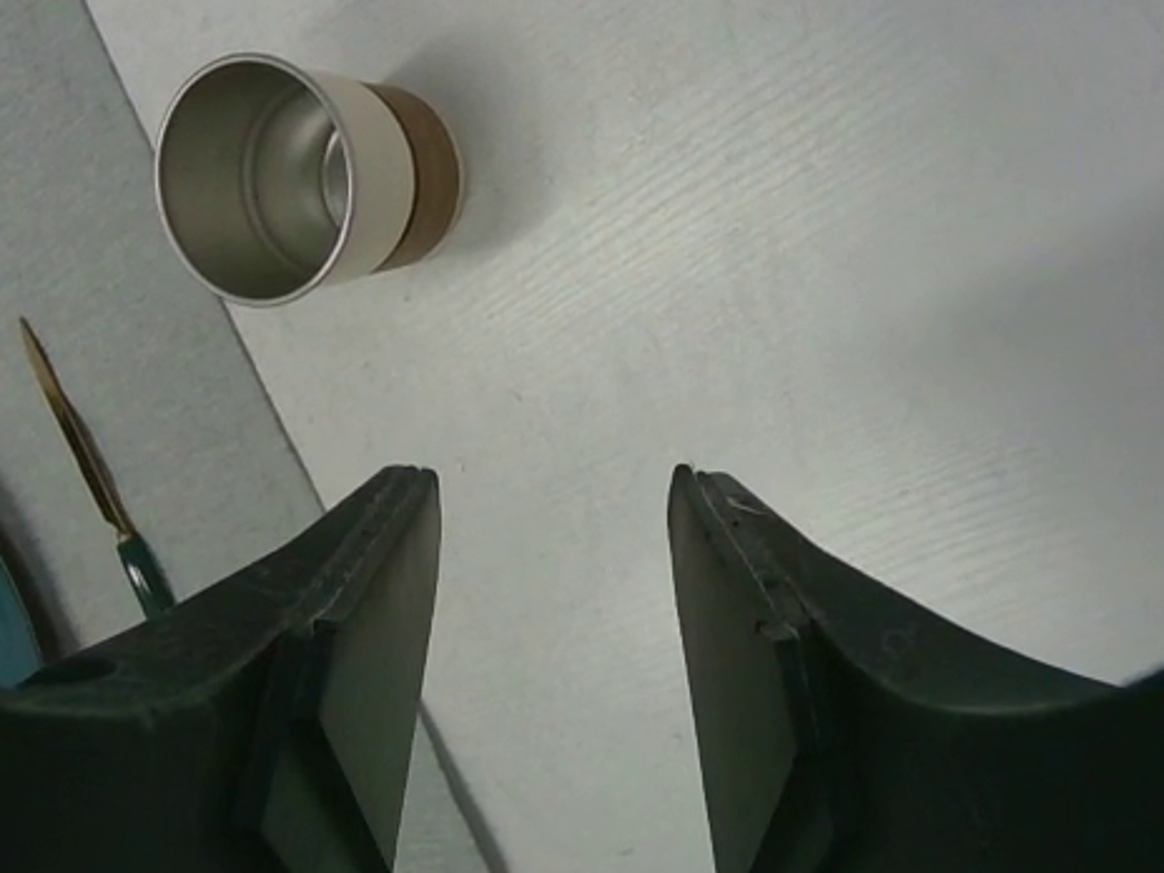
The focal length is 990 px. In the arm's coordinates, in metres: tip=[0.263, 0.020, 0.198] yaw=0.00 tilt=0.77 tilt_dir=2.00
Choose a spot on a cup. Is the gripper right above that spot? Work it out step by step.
Cup: pixel (302, 174)
Spot straight below the gripper: (770, 302)
Gap right in the picture ≈ -0.173 m
Gap up in the picture ≈ 0.041 m
Picture right, in the arm's axes = (cos(yaw), sin(yaw)) = (cos(0.00), sin(0.00)) = (1.000, 0.000)
Picture up, in the arm's axes = (-sin(yaw), cos(yaw)) = (0.000, 1.000)
Move = gap right × picture right + gap up × picture up = -0.173 × (1.000, 0.000) + 0.041 × (0.000, 1.000) = (-0.173, 0.041) m
Goal = tip + move = (0.263, 0.020) + (-0.173, 0.041) = (0.090, 0.061) m
Length of the move = √((-0.173)² + 0.041²) = 0.178 m
Lined up (within 0.02 m)? 0.178 ≥ 0.02, so no
